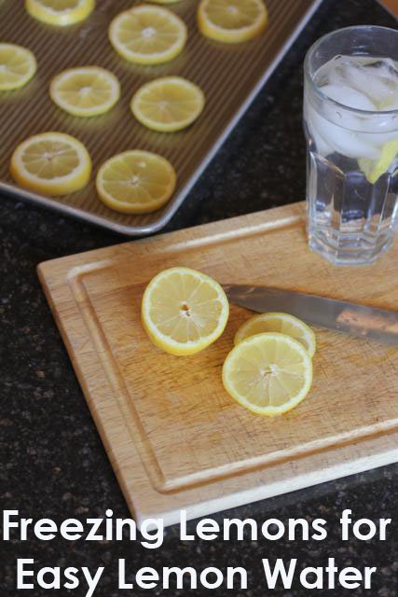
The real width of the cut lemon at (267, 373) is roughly 5.6 cm.
